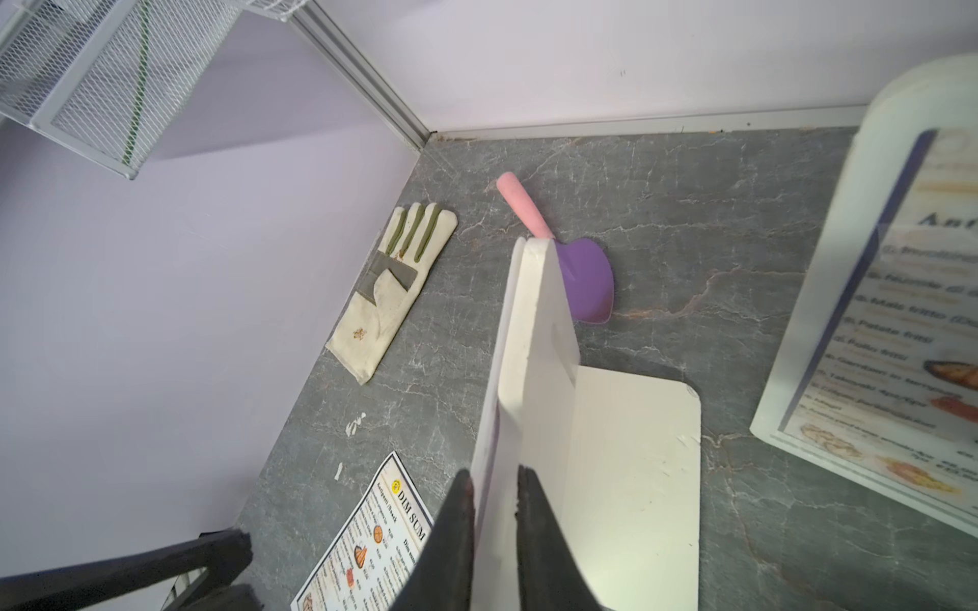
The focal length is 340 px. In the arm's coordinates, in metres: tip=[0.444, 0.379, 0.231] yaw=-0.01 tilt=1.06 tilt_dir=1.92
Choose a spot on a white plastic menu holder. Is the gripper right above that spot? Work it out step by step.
White plastic menu holder: at (602, 429)
Spot straight below the gripper: (493, 492)
Gap right in the image ≈ -0.024 m (measured parallel to the ground, though from here the point appears right of the landing spot)
Gap up in the image ≈ 0.046 m
Image right, in the arm's axes = (cos(yaw), sin(yaw)) = (cos(-0.01), sin(-0.01)) = (1.000, -0.010)
Image up, in the arm's axes = (-sin(yaw), cos(yaw)) = (0.010, 1.000)
Move = gap right × image right + gap up × image up = -0.024 × (1.000, -0.010) + 0.046 × (0.010, 1.000) = (-0.024, 0.046) m
Target = tip + move = (0.444, 0.379) + (-0.024, 0.046) = (0.420, 0.425) m
Distance to move = √((-0.024)² + 0.046²) = 0.052 m
Lined up (within 0.02 m)? 0.052 ≥ 0.02, so no
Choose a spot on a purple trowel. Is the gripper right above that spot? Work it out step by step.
Purple trowel: at (586, 268)
Spot straight below the gripper: (493, 492)
Gap right in the image ≈ -0.016 m (measured parallel to the ground, though from here the point appears right of the landing spot)
Gap up in the image ≈ 0.182 m
Image right, in the arm's axes = (cos(yaw), sin(yaw)) = (cos(-0.01), sin(-0.01)) = (1.000, -0.010)
Image up, in the arm's axes = (-sin(yaw), cos(yaw)) = (0.010, 1.000)
Move = gap right × image right + gap up × image up = -0.016 × (1.000, -0.010) + 0.182 × (0.010, 1.000) = (-0.014, 0.182) m
Target = tip + move = (0.444, 0.379) + (-0.014, 0.182) = (0.430, 0.561) m
Distance to move = √((-0.014)² + 0.182²) = 0.183 m
Lined up (within 0.02 m)? 0.183 ≥ 0.02, so no
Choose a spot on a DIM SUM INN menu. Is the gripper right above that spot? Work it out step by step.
DIM SUM INN menu: at (358, 578)
Spot straight below the gripper: (493, 492)
Gap right in the image ≈ -0.302 m
Gap up in the image ≈ -0.072 m
Image right, in the arm's axes = (cos(yaw), sin(yaw)) = (cos(-0.01), sin(-0.01)) = (1.000, -0.010)
Image up, in the arm's axes = (-sin(yaw), cos(yaw)) = (0.010, 1.000)
Move = gap right × image right + gap up × image up = -0.302 × (1.000, -0.010) + (-0.072) × (0.010, 1.000) = (-0.303, -0.069) m
Target = tip + move = (0.444, 0.379) + (-0.303, -0.069) = (0.141, 0.310) m
Distance to move = √((-0.303)² + (-0.069)²) = 0.311 m
Lined up (within 0.02 m)? 0.311 ≥ 0.02, so no
